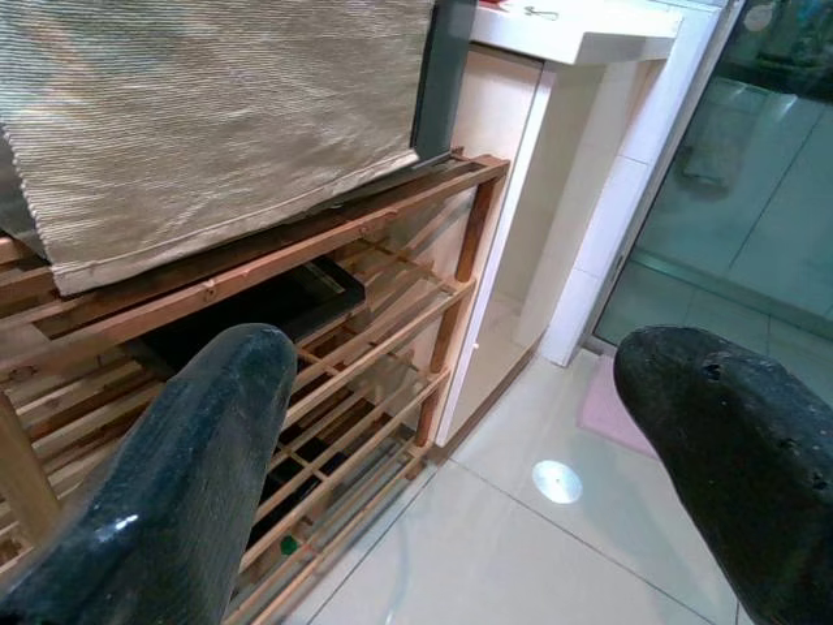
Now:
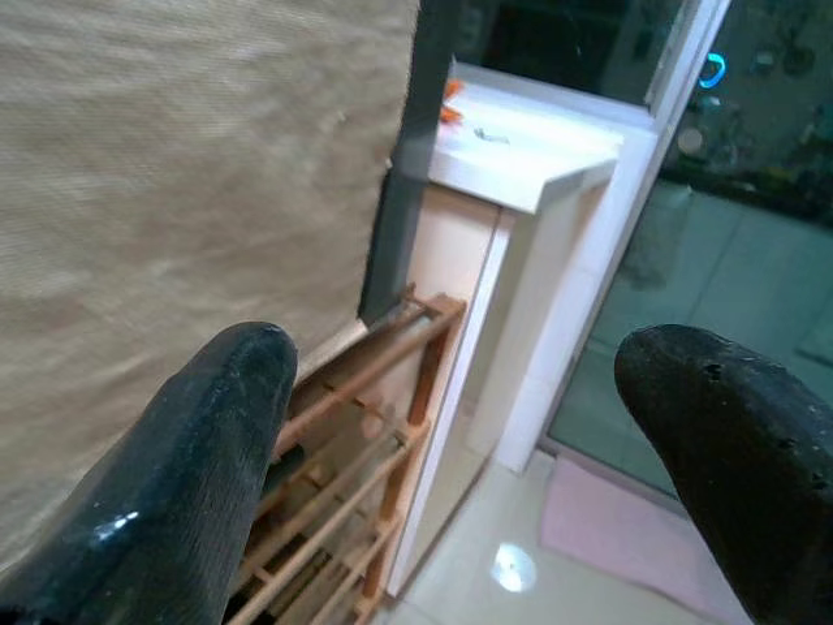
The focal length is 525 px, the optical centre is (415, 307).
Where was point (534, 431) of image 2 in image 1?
[578, 325]
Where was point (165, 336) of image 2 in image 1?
[262, 96]
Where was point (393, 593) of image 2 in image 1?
[441, 444]
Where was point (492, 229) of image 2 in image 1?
[534, 88]
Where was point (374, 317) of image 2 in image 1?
[425, 154]
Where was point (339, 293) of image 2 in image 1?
[393, 113]
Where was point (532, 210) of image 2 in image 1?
[573, 63]
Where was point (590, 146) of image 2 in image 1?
[645, 27]
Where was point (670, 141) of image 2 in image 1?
[736, 20]
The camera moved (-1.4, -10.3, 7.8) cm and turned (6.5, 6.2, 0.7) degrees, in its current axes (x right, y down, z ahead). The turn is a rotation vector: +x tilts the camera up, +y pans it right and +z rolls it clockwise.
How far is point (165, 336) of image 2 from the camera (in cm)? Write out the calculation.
Match in image 1: (262, 96)
Lens distortion: small
With the camera's turn undone = (262, 96) rotated by (-6.5, -6.2, -0.7) degrees = (203, 158)
Disparity in y = 158 - 336 = -178 px
Pixels from centre = 158 - 307 = -149 px
Depth = (focal length * move down - pixels from centre * move ahead) / disparity = (525 * (-10.3) - (-149) * 7.8) / (-178) = (-5407.5 - (-1162.2)) / (-178) = -4245.3 / (-178) = 23.9 cm
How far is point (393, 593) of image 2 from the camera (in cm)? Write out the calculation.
Match in image 1: (441, 444)
Lens distortion: small
With the camera's turn undone = (441, 444) rotated by (-6.5, -6.2, -0.7) degrees = (386, 510)
Disparity in y = 510 - 593 = -83 px
Pixels from centre = 510 - 307 = 203 px
Depth = (focal length * move down - pixels from centre * move ahead) / disparity = (525 * (-10.3) - 203 * 7.8) / (-83) = (-5407.5 - 1583.4) / (-83) = -6990.9 / (-83) = 84.2 cm
